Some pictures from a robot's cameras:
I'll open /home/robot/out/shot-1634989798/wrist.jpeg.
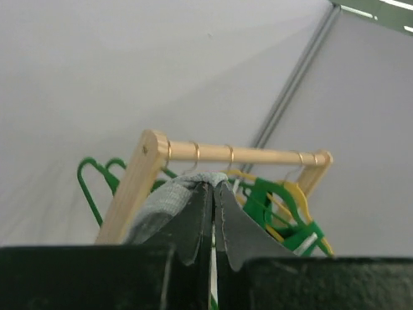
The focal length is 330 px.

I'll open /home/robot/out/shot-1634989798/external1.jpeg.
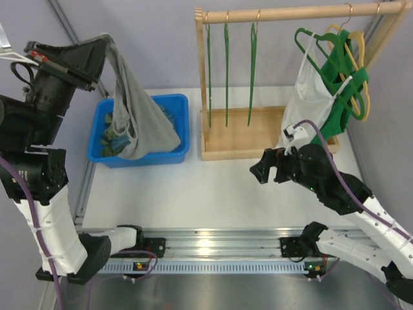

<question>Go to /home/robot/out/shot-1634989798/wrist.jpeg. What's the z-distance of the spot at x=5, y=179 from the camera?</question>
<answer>Roughly 68.7 cm.</answer>
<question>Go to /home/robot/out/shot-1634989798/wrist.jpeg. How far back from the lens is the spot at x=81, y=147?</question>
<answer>Maybe 74.9 cm.</answer>
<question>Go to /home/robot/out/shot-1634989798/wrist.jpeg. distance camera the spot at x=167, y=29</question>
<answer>About 69.1 cm from the camera.</answer>
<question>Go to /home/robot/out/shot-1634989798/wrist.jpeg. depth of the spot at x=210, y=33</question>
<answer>Roughly 76.3 cm from the viewpoint.</answer>
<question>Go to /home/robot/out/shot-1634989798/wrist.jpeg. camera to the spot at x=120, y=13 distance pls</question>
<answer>About 61.5 cm from the camera.</answer>
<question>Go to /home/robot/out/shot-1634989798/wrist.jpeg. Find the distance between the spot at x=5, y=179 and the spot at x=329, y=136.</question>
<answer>Approximately 80.4 cm.</answer>
